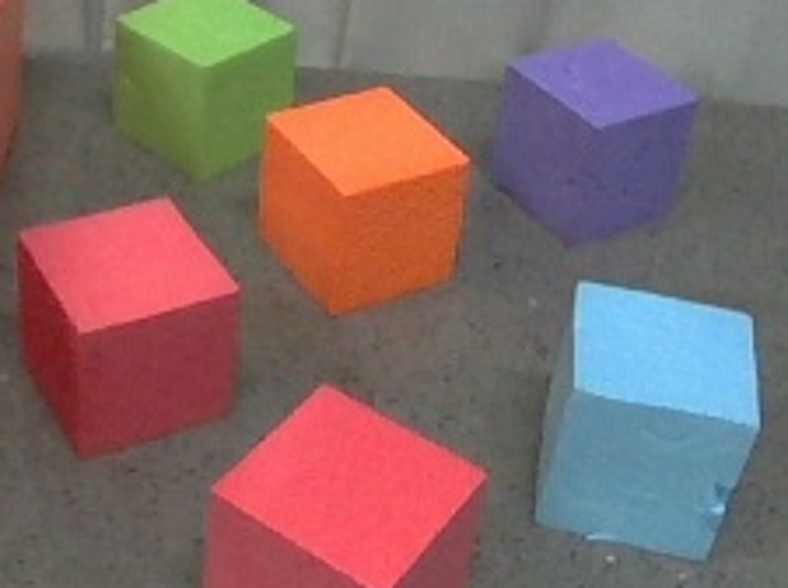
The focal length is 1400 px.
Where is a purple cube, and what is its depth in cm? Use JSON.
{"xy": [590, 134], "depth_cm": 58.5}
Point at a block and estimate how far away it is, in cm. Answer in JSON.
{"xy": [341, 530], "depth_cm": 39.3}
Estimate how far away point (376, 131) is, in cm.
56.6
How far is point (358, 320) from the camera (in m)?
0.561
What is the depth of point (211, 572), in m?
0.419
